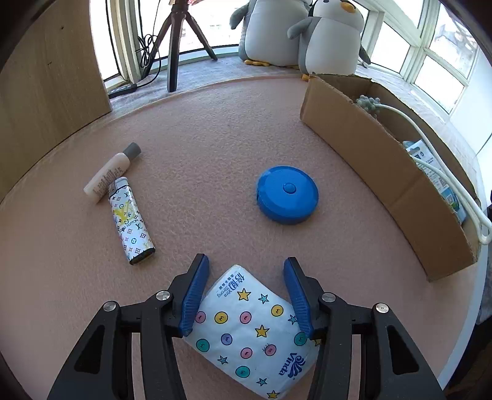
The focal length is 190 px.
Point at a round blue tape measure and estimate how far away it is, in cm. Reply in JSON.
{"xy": [287, 194], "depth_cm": 14.0}
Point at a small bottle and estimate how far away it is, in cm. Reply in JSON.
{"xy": [112, 174], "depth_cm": 14.3}
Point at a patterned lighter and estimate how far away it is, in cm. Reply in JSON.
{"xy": [130, 220], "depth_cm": 12.5}
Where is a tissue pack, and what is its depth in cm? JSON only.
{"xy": [252, 332], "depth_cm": 8.7}
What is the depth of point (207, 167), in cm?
16.6
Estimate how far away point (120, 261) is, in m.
0.119
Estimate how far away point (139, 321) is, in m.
0.062
